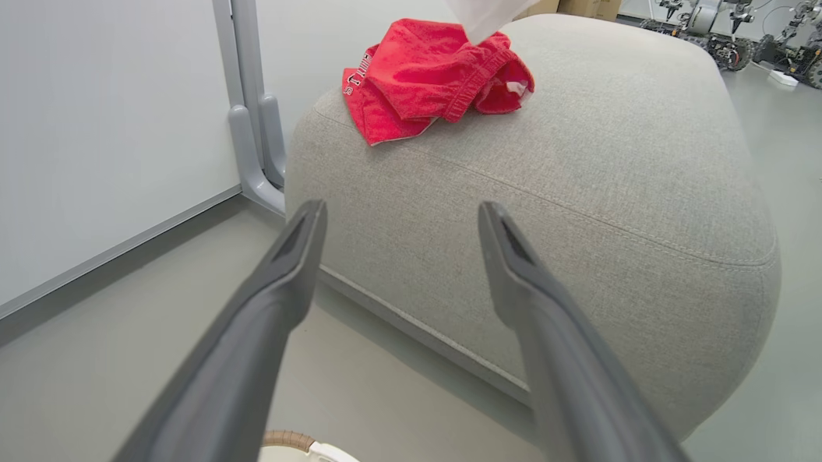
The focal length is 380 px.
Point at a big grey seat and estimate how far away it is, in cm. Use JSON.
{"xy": [592, 142], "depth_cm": 39.3}
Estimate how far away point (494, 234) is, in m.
0.092
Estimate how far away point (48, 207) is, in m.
0.490
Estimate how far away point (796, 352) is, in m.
0.634
